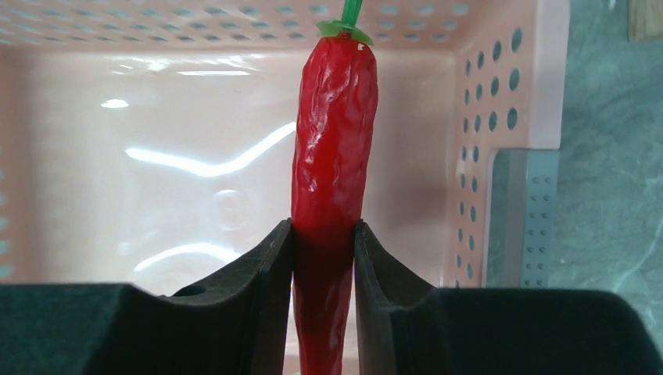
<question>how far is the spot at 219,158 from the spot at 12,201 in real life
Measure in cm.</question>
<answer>Best guess: 12.7cm.</answer>
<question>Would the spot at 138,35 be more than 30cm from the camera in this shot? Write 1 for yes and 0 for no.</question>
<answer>0</answer>
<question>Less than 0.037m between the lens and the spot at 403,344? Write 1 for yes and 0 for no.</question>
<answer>0</answer>
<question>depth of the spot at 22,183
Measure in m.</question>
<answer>It's about 0.208m away.</answer>
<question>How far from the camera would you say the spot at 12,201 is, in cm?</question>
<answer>Close to 20.4cm.</answer>
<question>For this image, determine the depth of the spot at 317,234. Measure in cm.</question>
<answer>Its depth is about 12.4cm.</answer>
